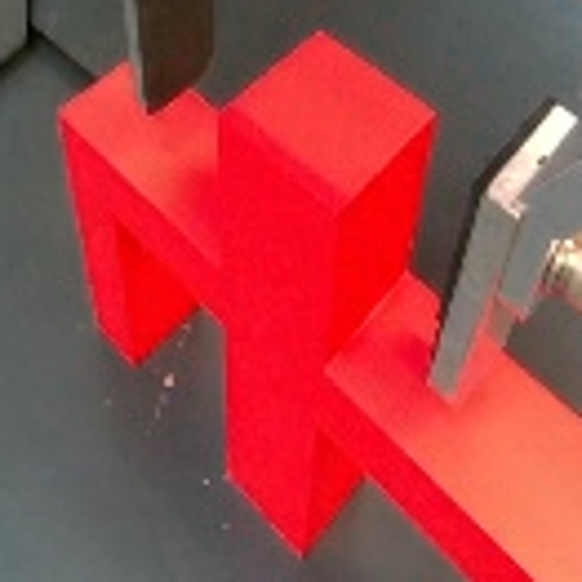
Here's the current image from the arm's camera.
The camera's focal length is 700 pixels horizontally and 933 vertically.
Operator: Work out how far the point at (55, 508) is from the camera's viewpoint.
Robot: 0.200 m.
Operator: how far away is the point at (122, 148) from the camera in this shot
Robot: 0.178 m.
Operator: The point at (46, 313) is how far from the camera?
Robot: 0.237 m.
Operator: Work out how far the point at (206, 206) is from the camera's viewpoint.
Robot: 0.169 m.
